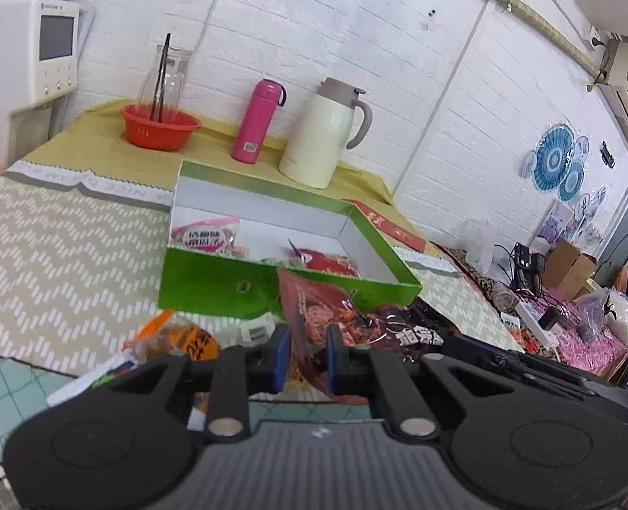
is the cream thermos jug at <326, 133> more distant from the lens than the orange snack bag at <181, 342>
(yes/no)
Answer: yes
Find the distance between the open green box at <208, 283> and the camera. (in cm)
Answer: 27.1
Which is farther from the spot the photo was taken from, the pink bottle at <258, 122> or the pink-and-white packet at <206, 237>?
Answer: pink bottle
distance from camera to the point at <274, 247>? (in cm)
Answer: 44.5
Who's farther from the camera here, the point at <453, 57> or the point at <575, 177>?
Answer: point at <575, 177>
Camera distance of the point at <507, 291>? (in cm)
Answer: 87.4
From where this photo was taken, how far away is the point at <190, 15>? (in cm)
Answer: 56.3
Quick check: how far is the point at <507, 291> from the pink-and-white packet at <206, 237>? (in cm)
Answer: 90.4
